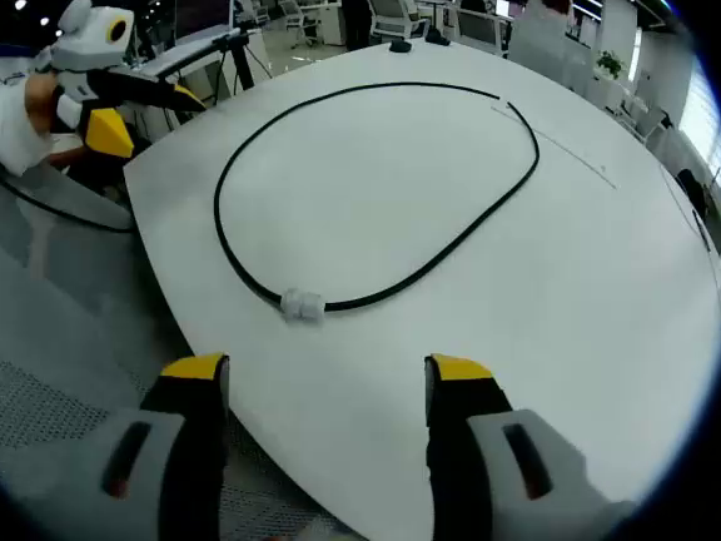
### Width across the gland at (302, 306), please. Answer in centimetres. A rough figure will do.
3 cm

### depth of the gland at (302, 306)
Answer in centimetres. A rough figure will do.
20 cm

